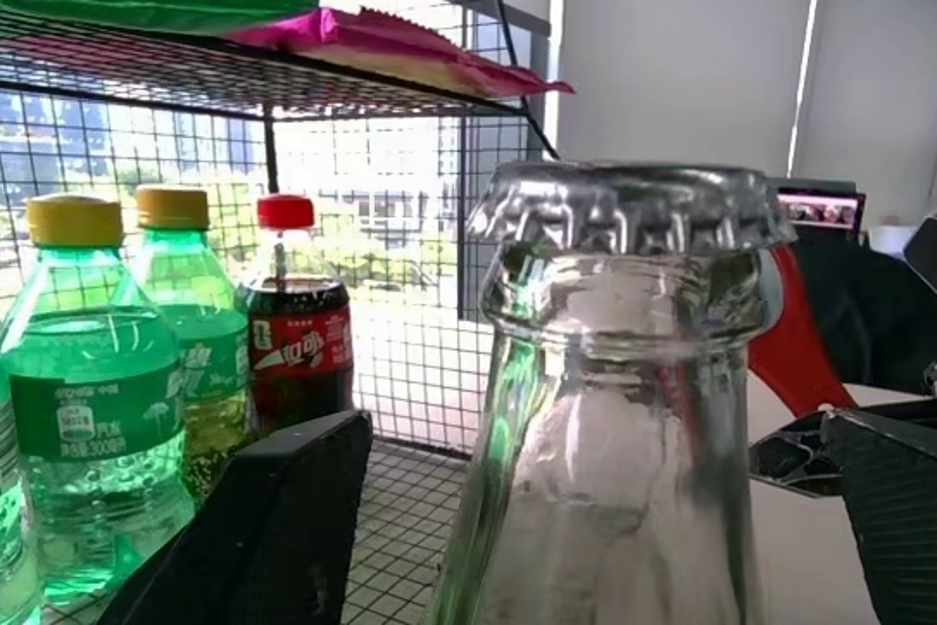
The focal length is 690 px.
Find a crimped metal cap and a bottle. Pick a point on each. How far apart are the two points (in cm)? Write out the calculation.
Crimped metal cap: pixel (597, 209), depth: about 8.2 cm
Bottle: pixel (87, 349), depth: about 24.4 cm
Difference in the image plane: about 17.0 cm
Depth difference = 24.4 - 8.2 = 16.2 cm
Total distance = sqrt(difference in the image plane^2 + depth difference^2) = sqrt(17.0^2 + 16.2^2) = 23.5 cm
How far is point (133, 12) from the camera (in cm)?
15.3
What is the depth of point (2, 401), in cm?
22.1
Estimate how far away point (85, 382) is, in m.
0.241
